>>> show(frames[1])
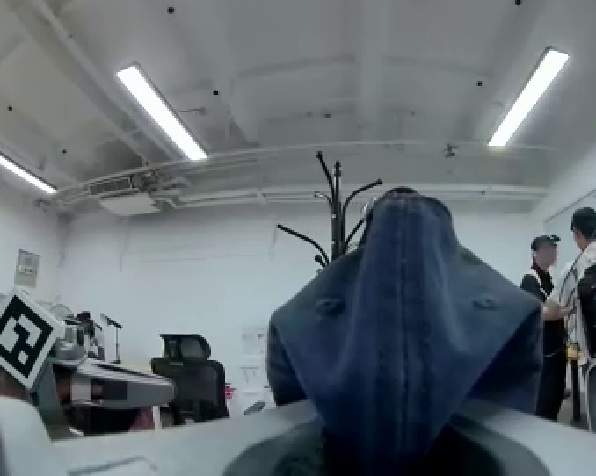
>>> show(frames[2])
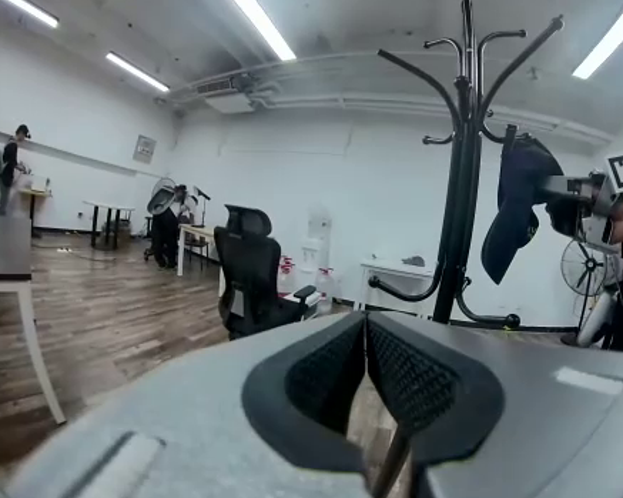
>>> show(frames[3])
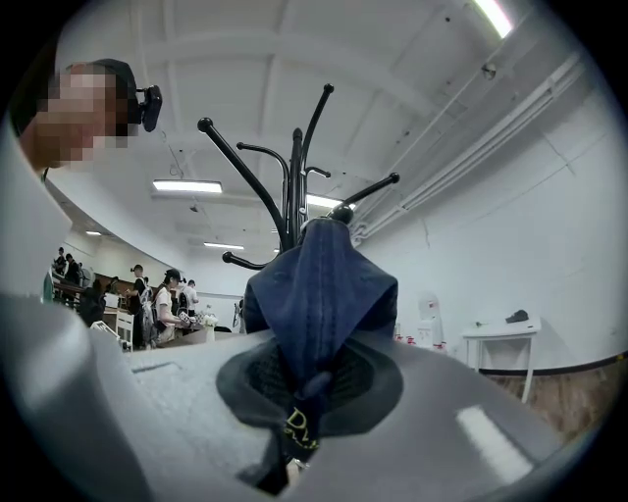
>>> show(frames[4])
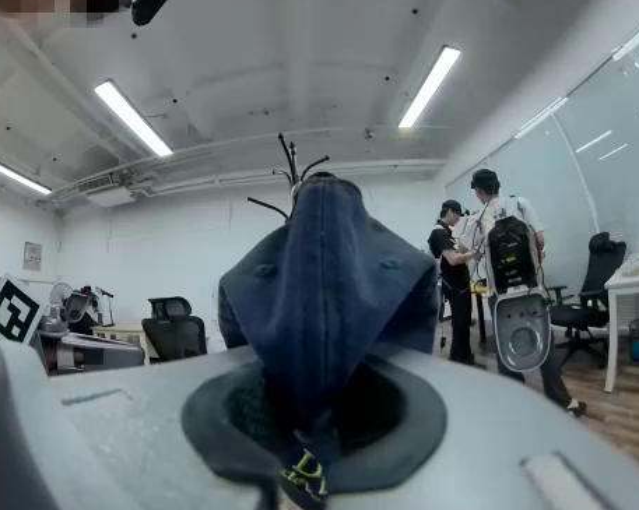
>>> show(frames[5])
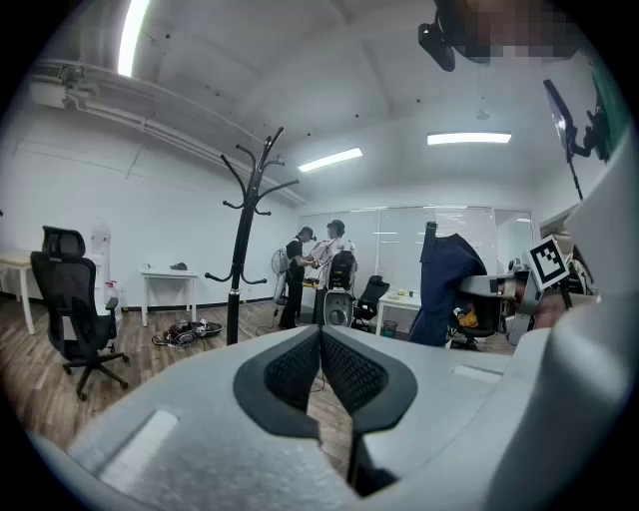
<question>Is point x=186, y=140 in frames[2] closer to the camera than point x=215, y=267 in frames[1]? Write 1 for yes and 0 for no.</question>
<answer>0</answer>
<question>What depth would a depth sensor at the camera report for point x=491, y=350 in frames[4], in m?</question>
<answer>1.92 metres</answer>
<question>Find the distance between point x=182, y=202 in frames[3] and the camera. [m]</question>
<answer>3.06 metres</answer>
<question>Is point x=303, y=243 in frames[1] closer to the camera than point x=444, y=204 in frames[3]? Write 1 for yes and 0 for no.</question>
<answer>0</answer>
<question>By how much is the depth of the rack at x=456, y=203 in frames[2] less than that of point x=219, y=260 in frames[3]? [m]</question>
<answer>4.80 metres</answer>
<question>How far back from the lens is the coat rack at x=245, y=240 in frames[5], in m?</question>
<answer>0.64 metres</answer>
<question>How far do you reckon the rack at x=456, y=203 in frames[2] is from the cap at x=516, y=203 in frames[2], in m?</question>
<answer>0.10 metres</answer>
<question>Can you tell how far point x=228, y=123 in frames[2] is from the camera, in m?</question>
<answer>3.97 metres</answer>
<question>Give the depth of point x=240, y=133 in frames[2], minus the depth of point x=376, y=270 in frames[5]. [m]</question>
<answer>0.86 metres</answer>
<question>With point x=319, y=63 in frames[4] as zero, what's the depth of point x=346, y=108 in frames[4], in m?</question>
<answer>0.95 metres</answer>
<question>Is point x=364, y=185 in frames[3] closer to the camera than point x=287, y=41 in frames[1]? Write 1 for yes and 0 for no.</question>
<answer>0</answer>
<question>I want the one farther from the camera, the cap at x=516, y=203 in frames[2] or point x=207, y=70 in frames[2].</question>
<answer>Point x=207, y=70 in frames[2]</answer>
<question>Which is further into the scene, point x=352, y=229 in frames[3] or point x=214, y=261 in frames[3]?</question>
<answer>Point x=214, y=261 in frames[3]</answer>
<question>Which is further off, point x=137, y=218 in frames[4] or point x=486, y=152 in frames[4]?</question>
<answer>Point x=137, y=218 in frames[4]</answer>
